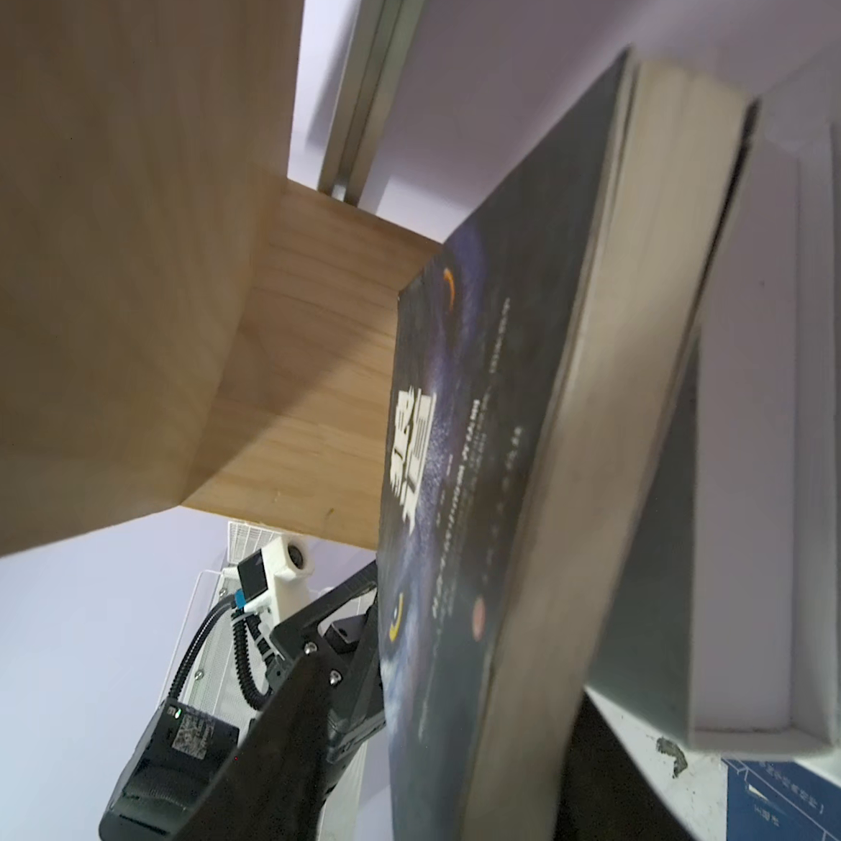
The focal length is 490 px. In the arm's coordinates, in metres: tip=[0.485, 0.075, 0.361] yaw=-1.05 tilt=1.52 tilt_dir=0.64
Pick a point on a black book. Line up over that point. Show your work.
Black book: at (567, 281)
Spot straight below the gripper: (700, 738)
Gap right in the image ~ 0.074 m, ignoring height (the point only appears left of the landing spot because of the viewpoint)
Gap up in the image ~ 0.006 m
Image right, in the arm's axes = (cos(yaw), sin(yaw)) = (cos(-1.05), sin(-1.05)) = (0.498, -0.867)
Image up, in the arm's axes = (-sin(yaw), cos(yaw)) = (0.867, 0.498)
Move = gap right * image right + gap up * image up = 0.074 * (0.498, -0.867) + 0.006 * (0.867, 0.498) = (0.042, -0.061) m
New position = tip + move = (0.485, 0.075) + (0.042, -0.061) = (0.527, 0.014) m
Length of the move = sqrt(0.042**2 + (-0.061)**2) = 0.074 m
Already lined up (within 0.02 m)? 0.074 >= 0.02, so no
